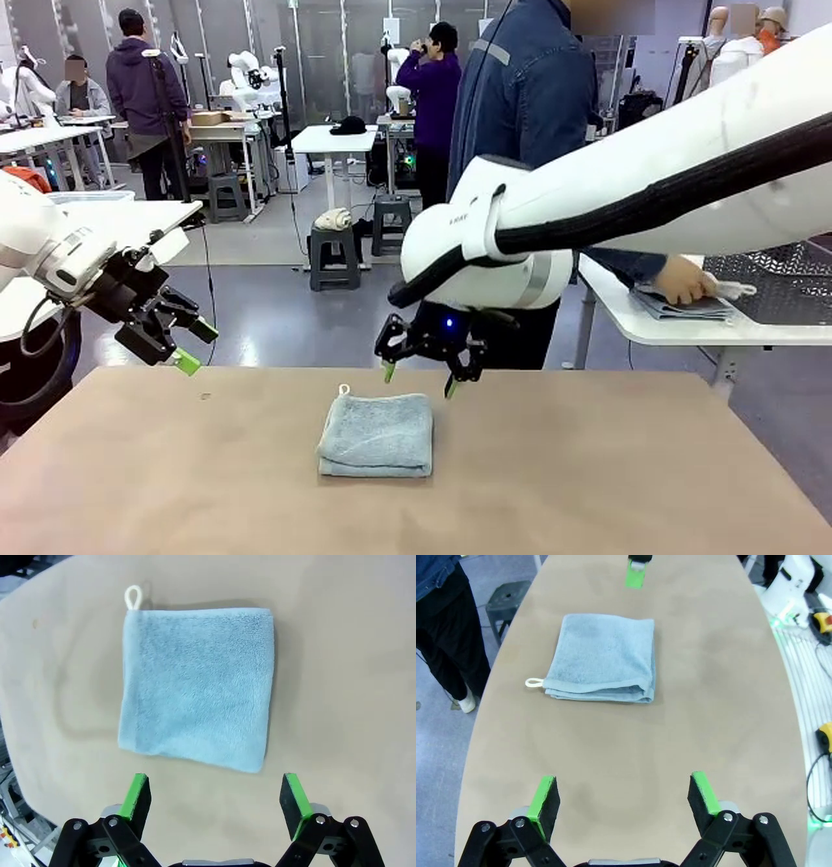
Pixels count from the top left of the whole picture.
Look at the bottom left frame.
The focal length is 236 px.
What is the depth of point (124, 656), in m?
0.283
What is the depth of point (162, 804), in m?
0.341
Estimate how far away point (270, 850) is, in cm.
30.7
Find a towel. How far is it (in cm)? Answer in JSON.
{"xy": [198, 685], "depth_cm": 26.8}
